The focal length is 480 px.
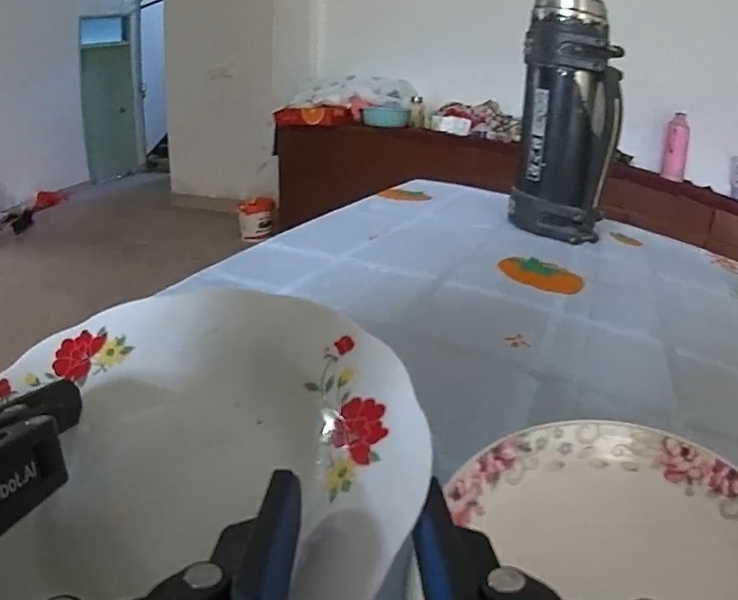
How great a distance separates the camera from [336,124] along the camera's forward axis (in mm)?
2550

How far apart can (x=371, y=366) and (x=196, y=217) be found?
376.5 centimetres

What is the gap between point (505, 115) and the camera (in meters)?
2.407

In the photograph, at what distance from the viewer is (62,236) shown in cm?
332.4

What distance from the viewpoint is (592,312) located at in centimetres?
38.3

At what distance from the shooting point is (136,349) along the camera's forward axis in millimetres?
181

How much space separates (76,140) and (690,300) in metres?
6.016

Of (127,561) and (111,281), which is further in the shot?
(111,281)

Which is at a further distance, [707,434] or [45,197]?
[45,197]

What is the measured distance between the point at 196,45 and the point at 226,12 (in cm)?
39.8

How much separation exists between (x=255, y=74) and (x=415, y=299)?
3.260m

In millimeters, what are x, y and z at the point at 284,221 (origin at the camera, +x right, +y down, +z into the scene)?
(-517, -494, 2910)

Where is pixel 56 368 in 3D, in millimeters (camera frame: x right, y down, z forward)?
(-129, 24, 166)

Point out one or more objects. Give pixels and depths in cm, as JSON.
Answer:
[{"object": "pink plate", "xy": [599, 559], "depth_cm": 15.6}, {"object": "tilted plate", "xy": [208, 396], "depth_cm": 17.4}]

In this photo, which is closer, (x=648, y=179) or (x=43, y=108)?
(x=648, y=179)

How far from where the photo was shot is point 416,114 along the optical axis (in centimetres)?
250.3

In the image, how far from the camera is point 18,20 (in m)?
3.425

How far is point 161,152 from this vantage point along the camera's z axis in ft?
17.868
